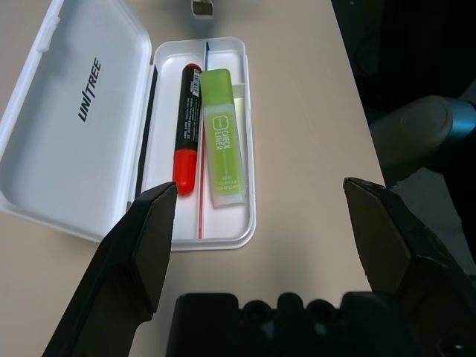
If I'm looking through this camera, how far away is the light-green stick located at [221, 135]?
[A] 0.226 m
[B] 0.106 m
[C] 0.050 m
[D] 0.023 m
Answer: A
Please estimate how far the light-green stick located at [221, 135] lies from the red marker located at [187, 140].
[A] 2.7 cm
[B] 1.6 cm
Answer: A
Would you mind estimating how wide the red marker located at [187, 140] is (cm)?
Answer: 1.7 cm
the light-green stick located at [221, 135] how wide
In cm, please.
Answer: 2.6 cm
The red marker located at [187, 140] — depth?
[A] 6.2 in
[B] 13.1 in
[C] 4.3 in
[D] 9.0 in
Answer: D
